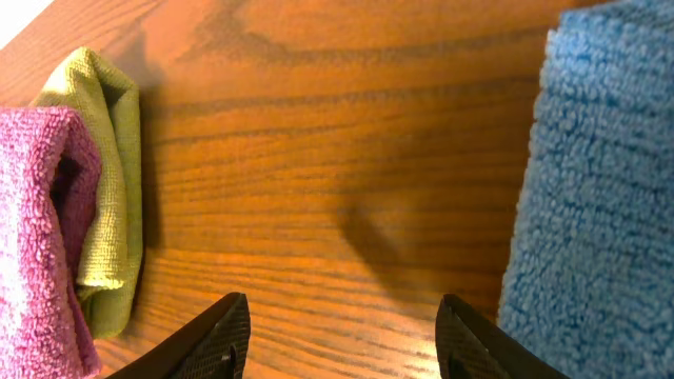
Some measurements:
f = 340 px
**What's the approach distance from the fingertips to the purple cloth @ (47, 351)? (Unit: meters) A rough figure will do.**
0.04m.

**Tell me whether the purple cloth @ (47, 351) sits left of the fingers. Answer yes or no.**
Yes.

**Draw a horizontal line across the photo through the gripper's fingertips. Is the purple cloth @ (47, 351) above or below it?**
Below.

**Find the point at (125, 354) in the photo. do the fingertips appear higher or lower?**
Higher.

